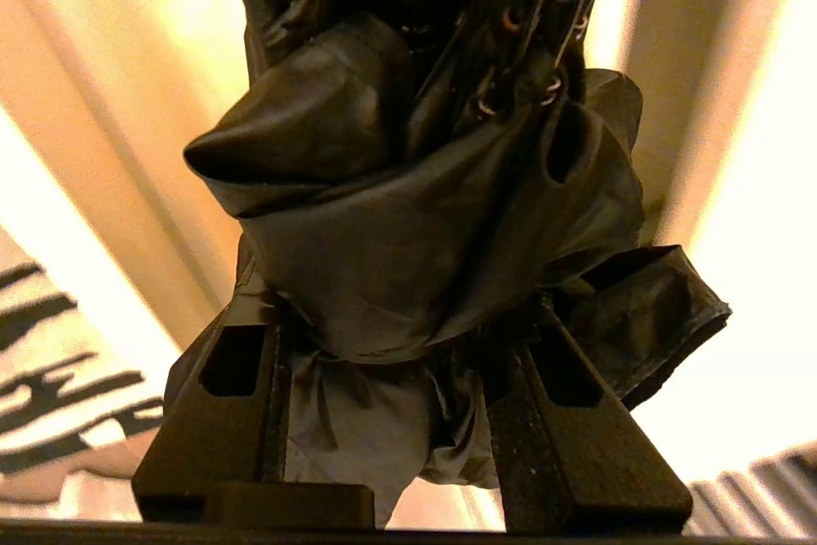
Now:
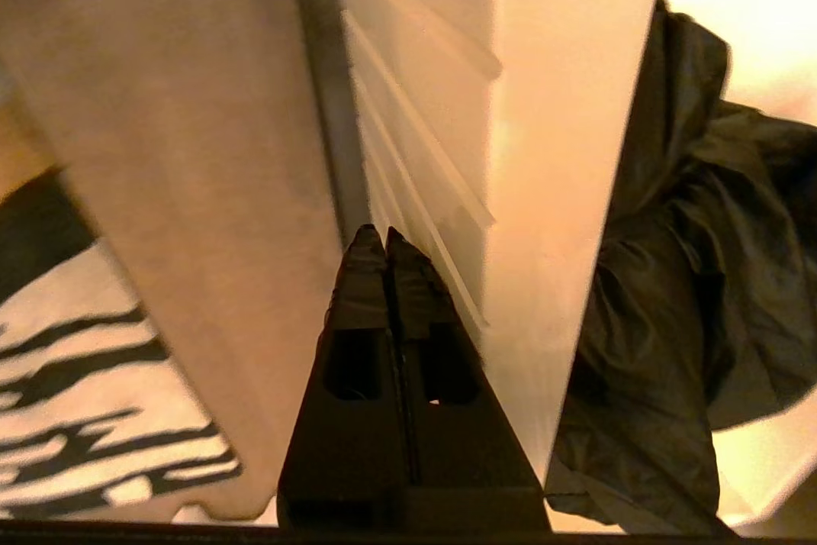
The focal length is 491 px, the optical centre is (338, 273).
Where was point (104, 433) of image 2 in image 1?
[66, 380]
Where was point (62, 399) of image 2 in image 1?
[18, 349]
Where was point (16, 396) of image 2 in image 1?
out of view
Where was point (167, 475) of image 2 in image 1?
[136, 416]
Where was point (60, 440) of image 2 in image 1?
[25, 390]
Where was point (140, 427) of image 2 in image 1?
[100, 371]
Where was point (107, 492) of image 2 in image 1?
[84, 436]
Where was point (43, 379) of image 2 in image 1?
out of view
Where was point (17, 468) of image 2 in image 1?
out of view
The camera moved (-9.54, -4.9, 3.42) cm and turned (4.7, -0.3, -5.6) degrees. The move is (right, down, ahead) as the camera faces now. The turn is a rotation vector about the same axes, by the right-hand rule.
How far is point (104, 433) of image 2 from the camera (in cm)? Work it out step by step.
Match in image 1: (66, 380)
Lens distortion: small
With the camera's turn undone = (66, 380) rotated by (-4.7, 0.3, 5.6) degrees = (53, 395)
Parallax in x = 53 - 104 = -51 px
Pixels from centre = 53 - 338 = -285 px
Depth = (focal length * move right - pixels from centre * move ahead) / parallax = (491 * (-9.54) - (-285) * 3.42) / (-51) = (-4684.14 - (-974.7)) / (-51) = -3709.44 / (-51) = 72.7 cm
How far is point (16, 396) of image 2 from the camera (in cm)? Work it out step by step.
Match in image 1: out of view, so can't triangulate
Depth ~ 63.9 cm
